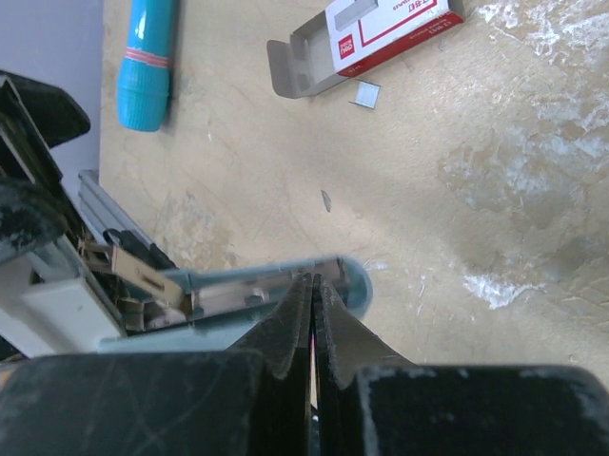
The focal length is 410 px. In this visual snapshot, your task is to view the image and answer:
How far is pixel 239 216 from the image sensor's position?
330 mm

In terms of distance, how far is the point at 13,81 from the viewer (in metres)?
0.099

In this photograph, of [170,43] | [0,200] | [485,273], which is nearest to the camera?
[0,200]

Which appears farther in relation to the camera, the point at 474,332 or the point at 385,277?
the point at 385,277

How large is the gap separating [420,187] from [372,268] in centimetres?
5.5

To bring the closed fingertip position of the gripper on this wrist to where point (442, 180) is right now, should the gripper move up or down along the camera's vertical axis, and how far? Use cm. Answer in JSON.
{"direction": "up", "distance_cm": 5.1}

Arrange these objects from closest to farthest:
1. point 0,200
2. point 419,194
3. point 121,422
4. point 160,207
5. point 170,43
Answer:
point 121,422 → point 0,200 → point 419,194 → point 170,43 → point 160,207

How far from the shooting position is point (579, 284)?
15.6cm

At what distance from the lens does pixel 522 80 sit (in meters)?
0.165

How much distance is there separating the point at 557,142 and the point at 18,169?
0.175m

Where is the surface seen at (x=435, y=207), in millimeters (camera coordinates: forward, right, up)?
(200, 64, 10)

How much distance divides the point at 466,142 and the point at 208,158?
231mm

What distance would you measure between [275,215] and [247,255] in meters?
0.050

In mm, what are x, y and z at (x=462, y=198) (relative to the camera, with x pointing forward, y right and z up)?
(189, 73, 14)

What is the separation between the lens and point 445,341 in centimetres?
20.3

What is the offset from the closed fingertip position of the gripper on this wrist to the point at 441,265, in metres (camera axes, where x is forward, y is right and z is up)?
(0.053, 0.065, 0.010)

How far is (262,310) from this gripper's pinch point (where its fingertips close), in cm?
1.9

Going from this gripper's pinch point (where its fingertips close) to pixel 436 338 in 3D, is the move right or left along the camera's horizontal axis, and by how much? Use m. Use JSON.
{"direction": "right", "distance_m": 0.064}

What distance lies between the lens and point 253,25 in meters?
0.293

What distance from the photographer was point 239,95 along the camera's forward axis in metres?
0.314

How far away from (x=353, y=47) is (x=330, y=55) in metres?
0.027

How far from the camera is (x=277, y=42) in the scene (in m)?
0.249

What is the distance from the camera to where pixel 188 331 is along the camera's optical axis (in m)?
0.144

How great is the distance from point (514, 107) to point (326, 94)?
112mm

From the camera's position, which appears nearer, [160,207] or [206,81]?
[206,81]

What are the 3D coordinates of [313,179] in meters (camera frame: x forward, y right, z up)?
(0.263, 0.006, 0.031)

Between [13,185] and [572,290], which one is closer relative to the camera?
[13,185]
